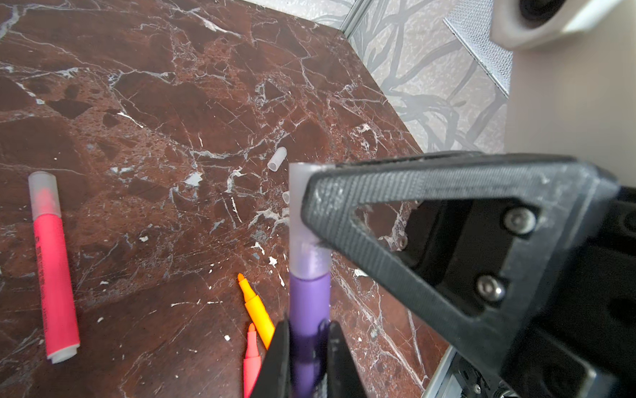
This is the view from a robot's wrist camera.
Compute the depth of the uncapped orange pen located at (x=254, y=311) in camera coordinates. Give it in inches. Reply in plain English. The camera is separated from the uncapped orange pen located at (x=254, y=311) by 9.1 in.
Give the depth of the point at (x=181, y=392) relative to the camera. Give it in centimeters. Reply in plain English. In camera coordinates, the point at (x=181, y=392) has a depth of 18.5 cm.
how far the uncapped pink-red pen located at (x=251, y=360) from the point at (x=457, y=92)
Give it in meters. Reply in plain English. In the real scene, the uncapped pink-red pen located at (x=251, y=360) and the point at (x=457, y=92) are separated by 0.700 m, point to point.
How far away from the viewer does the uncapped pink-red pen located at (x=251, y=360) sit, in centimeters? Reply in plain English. The range from the camera to the uncapped pink-red pen located at (x=251, y=360) is 21.1 cm.
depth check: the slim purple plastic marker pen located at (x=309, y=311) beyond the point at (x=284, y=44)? no
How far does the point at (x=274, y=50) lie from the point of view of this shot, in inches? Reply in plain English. From where the picture was taken, the point at (x=274, y=50) is about 18.7 in away.
